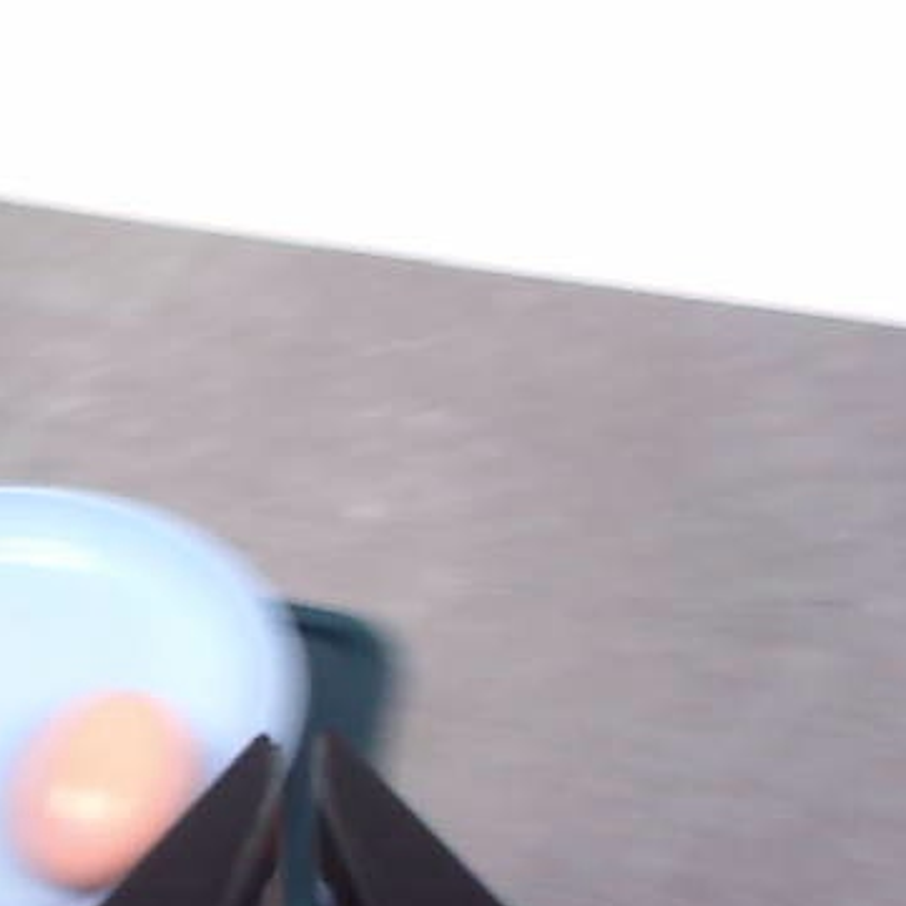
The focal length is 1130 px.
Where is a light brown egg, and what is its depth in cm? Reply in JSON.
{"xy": [111, 771], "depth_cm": 30.0}
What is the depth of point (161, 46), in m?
0.659
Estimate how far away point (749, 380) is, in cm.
60.4
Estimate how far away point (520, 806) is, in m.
0.357
